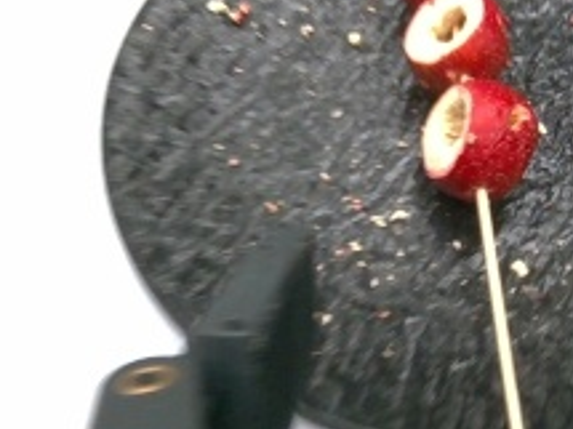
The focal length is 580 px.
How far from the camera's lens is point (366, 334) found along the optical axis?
134 millimetres

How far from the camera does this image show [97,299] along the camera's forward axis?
0.551 ft

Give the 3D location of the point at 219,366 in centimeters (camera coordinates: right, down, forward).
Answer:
(-0.8, 1.9, 7.3)

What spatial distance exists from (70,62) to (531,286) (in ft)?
0.554

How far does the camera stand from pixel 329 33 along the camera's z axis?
191mm

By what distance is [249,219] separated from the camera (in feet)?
0.511

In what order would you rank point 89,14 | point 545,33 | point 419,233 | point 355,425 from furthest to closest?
point 89,14 > point 545,33 > point 419,233 > point 355,425

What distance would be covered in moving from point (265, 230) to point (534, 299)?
0.232 ft

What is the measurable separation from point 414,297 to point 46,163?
0.400 ft

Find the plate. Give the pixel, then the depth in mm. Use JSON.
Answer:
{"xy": [230, 121], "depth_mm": 174}

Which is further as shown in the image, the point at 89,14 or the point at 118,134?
the point at 89,14

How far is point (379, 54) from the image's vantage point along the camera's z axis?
185 millimetres

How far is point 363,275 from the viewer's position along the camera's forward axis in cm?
14.5

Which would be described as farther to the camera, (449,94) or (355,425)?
(449,94)

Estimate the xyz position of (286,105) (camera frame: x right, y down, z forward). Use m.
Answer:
(0.001, -0.032, 0.177)

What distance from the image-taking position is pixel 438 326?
0.134m

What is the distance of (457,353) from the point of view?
129 millimetres

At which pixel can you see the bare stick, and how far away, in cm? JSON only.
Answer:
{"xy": [505, 347], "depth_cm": 12.3}

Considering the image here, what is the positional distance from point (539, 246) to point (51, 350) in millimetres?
131
